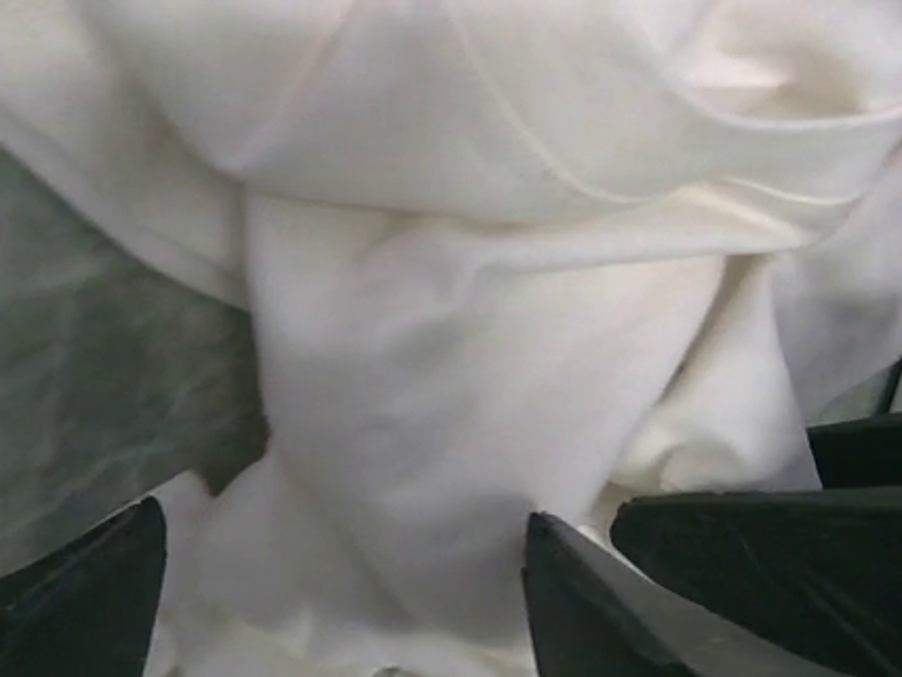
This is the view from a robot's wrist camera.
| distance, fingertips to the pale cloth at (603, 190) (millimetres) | 74 |
